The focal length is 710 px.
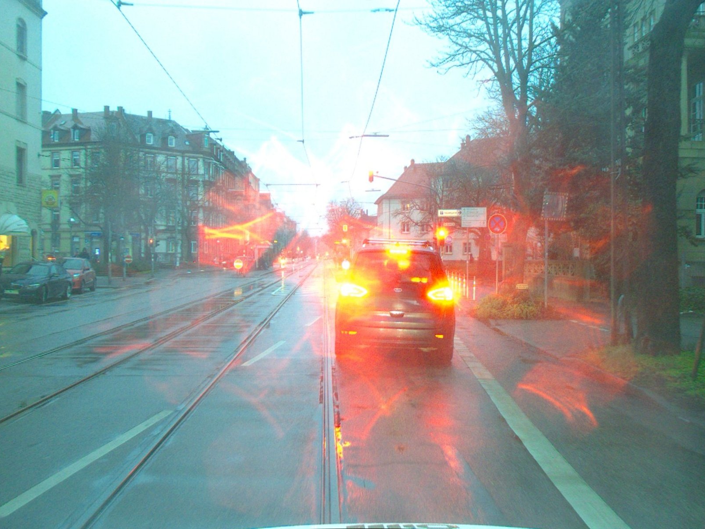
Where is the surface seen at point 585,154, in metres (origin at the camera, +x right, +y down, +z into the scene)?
(7.64, -3.42, 23.18)

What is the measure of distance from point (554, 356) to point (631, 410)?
4.48 metres

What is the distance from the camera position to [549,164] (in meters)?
24.1

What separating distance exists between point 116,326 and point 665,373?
457 inches

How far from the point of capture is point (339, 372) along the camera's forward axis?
999cm

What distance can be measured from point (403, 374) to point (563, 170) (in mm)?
16162

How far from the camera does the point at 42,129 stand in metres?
43.3

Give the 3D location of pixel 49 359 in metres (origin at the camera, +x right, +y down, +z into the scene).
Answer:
(-4.62, 1.39, 10.94)

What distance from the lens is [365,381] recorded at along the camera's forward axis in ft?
33.3

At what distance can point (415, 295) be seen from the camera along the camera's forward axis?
10299mm

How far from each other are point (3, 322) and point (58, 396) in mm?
19636

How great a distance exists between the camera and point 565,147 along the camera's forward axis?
25886 millimetres

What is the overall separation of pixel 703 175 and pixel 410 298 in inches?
803

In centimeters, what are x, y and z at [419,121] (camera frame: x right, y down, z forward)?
(376, -768, 3988)

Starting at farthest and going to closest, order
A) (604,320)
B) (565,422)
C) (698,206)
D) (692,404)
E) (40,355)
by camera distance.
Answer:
1. (698,206)
2. (604,320)
3. (40,355)
4. (692,404)
5. (565,422)

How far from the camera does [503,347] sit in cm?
1326

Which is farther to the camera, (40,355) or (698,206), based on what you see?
(698,206)

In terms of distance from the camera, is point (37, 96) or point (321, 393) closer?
point (321, 393)

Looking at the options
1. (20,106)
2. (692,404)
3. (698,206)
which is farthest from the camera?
(20,106)

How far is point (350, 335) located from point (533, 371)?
107 inches

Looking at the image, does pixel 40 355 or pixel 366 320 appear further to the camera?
pixel 40 355

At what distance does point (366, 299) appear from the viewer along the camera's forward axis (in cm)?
1040

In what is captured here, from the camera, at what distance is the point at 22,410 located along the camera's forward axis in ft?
23.7
